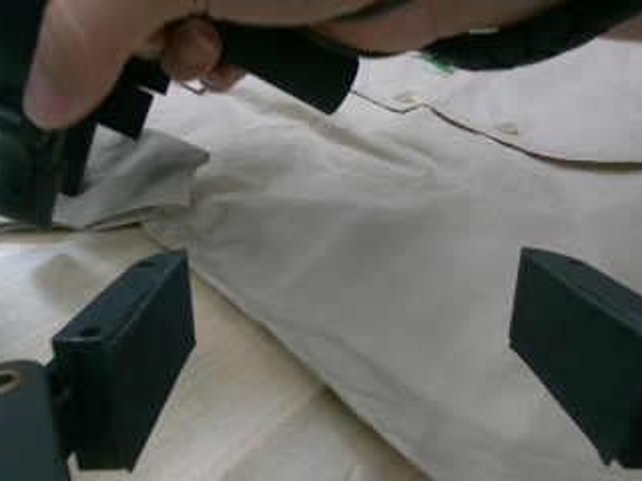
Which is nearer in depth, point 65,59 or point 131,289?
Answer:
Point 131,289 is closer.
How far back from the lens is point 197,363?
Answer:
About 0.146 m.
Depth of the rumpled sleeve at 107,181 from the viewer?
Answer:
Approximately 0.210 m.
